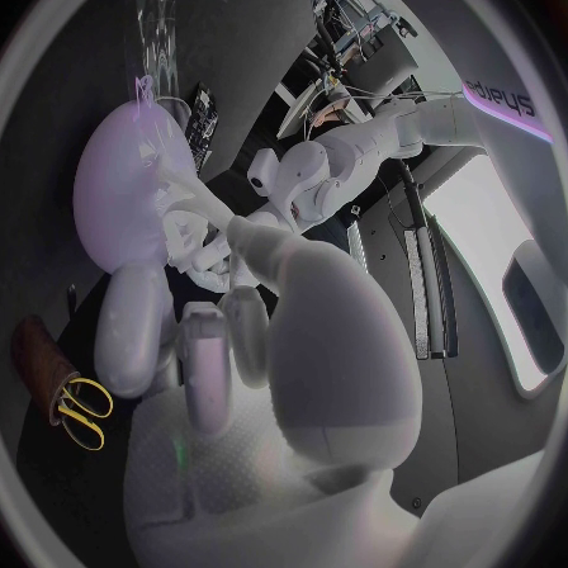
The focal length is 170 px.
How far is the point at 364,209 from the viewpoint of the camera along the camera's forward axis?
104.14 inches

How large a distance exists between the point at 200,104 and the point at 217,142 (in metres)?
0.233

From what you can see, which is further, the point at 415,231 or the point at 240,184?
the point at 240,184

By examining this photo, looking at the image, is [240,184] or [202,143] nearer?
[202,143]

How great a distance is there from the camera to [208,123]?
0.278 m

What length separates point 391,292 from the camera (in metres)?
1.674

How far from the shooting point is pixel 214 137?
1.309ft

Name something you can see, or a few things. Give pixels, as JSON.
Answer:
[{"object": "mask", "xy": [190, 236]}, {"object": "brown holder", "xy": [38, 360]}, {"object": "balloon", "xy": [124, 173]}, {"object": "scissors", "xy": [76, 413]}]

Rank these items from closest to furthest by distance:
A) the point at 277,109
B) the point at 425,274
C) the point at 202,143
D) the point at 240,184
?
the point at 202,143 < the point at 425,274 < the point at 240,184 < the point at 277,109

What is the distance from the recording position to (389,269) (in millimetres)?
1818

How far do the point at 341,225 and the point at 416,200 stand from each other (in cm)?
236.2

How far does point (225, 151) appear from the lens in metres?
0.524

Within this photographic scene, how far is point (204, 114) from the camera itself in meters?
0.251

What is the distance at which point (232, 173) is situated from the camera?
1200 mm

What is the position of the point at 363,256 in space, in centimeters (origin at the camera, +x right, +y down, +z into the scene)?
(110.6, -30.3, 224.3)

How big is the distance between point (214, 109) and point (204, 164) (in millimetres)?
200

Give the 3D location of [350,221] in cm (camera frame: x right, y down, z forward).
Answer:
(116.0, -86.7, 278.1)

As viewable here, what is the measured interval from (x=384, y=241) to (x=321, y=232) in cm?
93.0
